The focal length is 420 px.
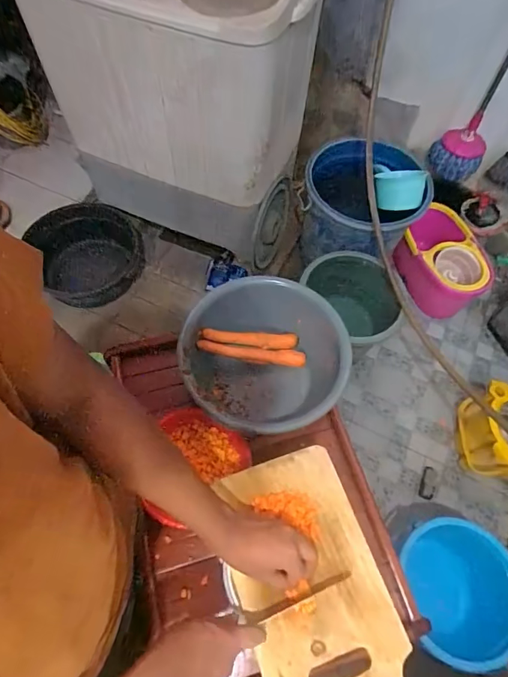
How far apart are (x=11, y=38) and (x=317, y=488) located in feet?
6.285

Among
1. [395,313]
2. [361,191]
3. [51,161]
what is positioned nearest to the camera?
[395,313]

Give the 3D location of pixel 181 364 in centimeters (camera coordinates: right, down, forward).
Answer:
(-12.5, 4.4, 73.3)

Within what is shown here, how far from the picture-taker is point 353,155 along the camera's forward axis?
61.08 inches

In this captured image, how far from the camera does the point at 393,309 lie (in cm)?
132.7

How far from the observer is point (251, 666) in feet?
2.186

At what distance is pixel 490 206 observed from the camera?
1.702 meters

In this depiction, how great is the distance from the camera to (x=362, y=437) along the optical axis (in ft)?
4.738

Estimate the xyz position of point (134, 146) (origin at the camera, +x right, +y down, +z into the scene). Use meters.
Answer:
(-0.375, -0.603, 1.332)

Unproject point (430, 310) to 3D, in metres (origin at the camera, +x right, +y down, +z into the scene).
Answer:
(0.672, -0.106, 1.611)

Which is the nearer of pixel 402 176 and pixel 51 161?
pixel 402 176

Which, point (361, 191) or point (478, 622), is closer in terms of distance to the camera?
point (478, 622)

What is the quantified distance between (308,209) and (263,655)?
125.7 cm

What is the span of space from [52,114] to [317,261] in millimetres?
1254

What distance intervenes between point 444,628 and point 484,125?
5.487 ft

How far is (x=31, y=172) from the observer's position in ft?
5.872

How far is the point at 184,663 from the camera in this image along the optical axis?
0.421m

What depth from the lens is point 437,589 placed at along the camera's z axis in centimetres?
105.6

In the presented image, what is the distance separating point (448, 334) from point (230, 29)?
1307 millimetres

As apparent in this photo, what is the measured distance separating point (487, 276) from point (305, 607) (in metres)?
1.357

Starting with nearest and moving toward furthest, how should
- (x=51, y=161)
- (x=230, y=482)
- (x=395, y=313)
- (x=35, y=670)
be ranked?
(x=35, y=670) < (x=230, y=482) < (x=395, y=313) < (x=51, y=161)

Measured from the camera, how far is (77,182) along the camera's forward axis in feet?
5.839
